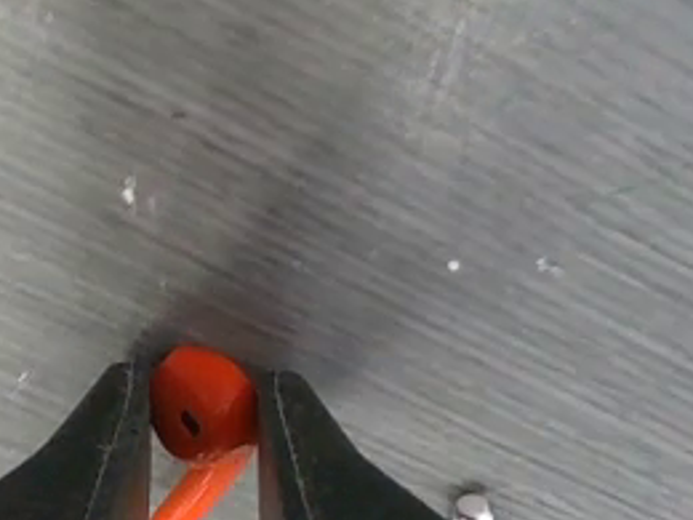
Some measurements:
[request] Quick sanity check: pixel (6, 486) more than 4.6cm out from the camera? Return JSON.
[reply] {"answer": true}
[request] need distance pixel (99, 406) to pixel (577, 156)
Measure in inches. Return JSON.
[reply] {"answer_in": 2.6}
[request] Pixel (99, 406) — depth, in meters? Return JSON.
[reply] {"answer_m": 0.122}
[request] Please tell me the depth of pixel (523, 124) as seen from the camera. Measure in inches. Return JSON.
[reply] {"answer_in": 5.2}
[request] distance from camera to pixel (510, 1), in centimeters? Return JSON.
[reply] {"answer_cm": 12.4}
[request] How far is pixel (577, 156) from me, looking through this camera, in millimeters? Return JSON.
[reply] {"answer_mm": 136}
